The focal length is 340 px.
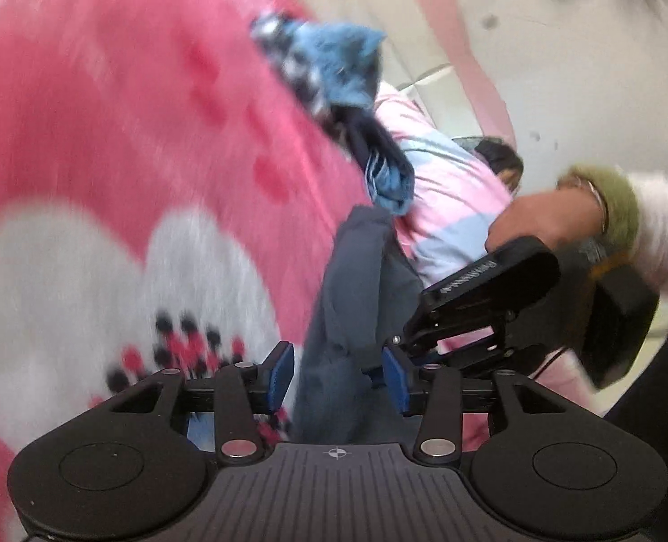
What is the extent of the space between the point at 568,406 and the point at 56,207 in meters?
0.176

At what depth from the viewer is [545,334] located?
0.589 feet

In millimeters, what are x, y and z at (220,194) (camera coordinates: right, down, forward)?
(-72, -48, 199)

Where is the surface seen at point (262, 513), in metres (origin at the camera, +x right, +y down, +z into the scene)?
(-0.011, 0.038, 0.041)

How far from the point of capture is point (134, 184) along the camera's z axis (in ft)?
0.441

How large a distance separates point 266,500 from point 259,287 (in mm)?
165

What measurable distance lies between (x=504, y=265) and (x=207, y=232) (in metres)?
0.158

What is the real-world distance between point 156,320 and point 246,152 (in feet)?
0.563

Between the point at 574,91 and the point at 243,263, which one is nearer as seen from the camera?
the point at 243,263

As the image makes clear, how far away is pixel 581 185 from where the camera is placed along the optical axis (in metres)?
0.211

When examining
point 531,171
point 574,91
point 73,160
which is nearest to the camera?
point 73,160

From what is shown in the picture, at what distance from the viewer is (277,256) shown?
236 mm

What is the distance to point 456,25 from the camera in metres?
0.977

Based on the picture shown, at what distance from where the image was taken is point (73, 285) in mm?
93

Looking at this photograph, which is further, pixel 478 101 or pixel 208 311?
pixel 478 101

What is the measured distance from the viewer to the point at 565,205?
0.207 m

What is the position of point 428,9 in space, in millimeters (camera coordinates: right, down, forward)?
(349, -978, 934)

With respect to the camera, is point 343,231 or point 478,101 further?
point 478,101

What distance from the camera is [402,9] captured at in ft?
3.059

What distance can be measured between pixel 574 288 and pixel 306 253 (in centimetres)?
20.2

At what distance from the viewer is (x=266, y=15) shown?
0.398 meters

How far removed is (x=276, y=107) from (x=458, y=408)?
1.189ft

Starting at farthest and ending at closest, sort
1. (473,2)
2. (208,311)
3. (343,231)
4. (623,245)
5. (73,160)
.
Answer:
1. (473,2)
2. (343,231)
3. (623,245)
4. (208,311)
5. (73,160)
